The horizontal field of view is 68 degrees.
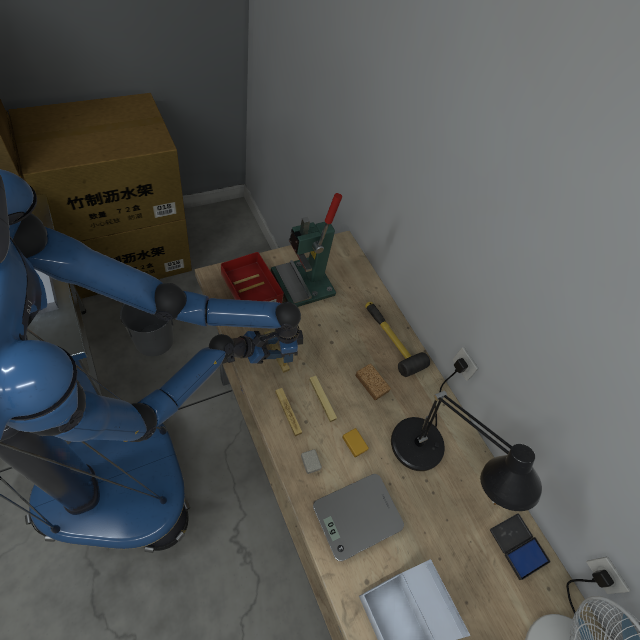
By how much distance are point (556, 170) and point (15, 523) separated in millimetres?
2311

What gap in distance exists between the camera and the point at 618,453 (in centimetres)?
108.2

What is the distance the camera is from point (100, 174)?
203.3 cm

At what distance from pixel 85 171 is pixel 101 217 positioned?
0.268 m

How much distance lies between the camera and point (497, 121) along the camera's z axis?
112.1cm

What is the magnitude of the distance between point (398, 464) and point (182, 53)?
2113 millimetres

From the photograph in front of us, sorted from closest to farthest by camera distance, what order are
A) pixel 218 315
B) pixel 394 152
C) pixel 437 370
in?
pixel 218 315, pixel 394 152, pixel 437 370

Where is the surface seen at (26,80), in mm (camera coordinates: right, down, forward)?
(-1289, -1052, 2091)

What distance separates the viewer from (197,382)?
4.316 feet

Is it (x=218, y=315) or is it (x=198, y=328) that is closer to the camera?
(x=218, y=315)

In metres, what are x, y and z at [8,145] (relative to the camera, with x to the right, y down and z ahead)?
(-1.200, -0.672, 1.833)

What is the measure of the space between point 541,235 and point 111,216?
189.5 centimetres

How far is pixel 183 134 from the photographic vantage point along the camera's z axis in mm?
2638

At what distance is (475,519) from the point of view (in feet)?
4.566

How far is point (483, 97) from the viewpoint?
1139mm

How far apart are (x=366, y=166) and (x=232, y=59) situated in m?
1.213

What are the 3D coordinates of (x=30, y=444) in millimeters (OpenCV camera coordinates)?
(-751, 323, 1235)

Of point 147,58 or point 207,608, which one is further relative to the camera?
point 147,58

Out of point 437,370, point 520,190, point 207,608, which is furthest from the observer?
point 207,608

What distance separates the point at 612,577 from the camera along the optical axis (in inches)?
47.01

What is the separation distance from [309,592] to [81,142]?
213.0cm

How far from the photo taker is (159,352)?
2444 millimetres

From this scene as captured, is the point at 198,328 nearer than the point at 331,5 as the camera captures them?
No
